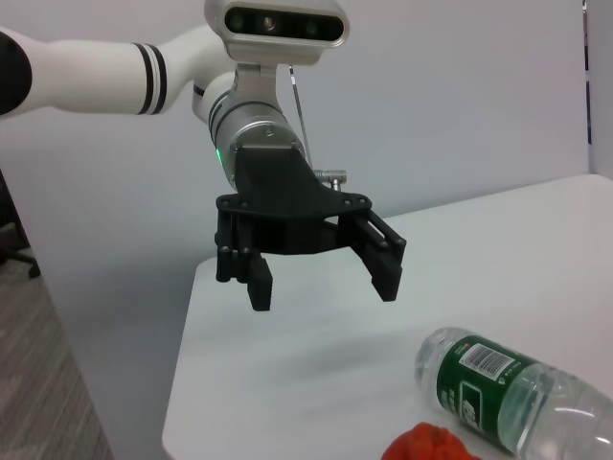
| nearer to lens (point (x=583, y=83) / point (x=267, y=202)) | Point (x=267, y=202). |
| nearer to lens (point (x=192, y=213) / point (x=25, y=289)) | Point (x=192, y=213). |
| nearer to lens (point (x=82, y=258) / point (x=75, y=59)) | Point (x=75, y=59). |
